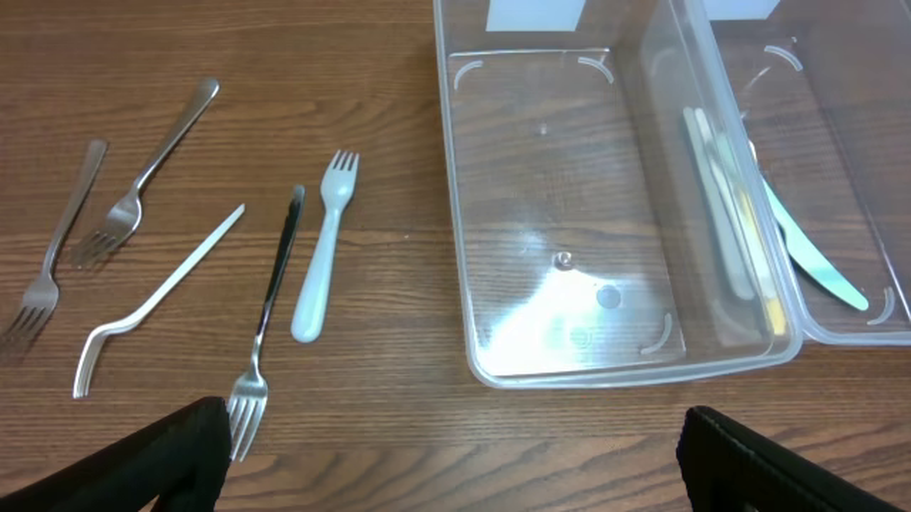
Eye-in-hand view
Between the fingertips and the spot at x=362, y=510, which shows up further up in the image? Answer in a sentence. In the image, the fingertips appear further up.
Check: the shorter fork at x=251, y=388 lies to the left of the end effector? Yes
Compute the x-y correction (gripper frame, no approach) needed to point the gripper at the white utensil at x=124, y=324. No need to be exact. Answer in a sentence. Move the gripper 9 in left and 4 in down.
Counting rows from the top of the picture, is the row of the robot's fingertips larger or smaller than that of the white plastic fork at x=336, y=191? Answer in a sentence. The row number is larger for the robot's fingertips.
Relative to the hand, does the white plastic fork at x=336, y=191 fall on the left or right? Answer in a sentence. I'm going with left.
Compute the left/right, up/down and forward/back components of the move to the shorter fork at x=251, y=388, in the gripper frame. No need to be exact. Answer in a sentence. The TCP reaches the shorter fork at x=251, y=388 after a tool-frame translation of 6 in left, 6 in down and 7 in forward.
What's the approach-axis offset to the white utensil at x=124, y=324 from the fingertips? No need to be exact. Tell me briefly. 8 in from the fingertips.
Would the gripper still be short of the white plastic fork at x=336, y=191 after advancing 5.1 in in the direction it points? Yes
